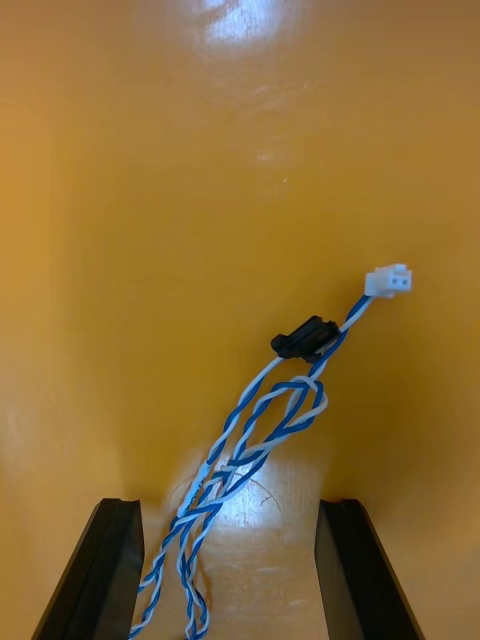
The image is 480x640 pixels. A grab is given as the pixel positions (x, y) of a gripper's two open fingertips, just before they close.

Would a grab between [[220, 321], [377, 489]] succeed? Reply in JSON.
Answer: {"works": false, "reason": "blocked"}

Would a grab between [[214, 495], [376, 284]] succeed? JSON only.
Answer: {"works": false, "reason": "slips"}

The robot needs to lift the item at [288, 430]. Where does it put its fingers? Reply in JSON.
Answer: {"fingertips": [[253, 373], [341, 449]]}

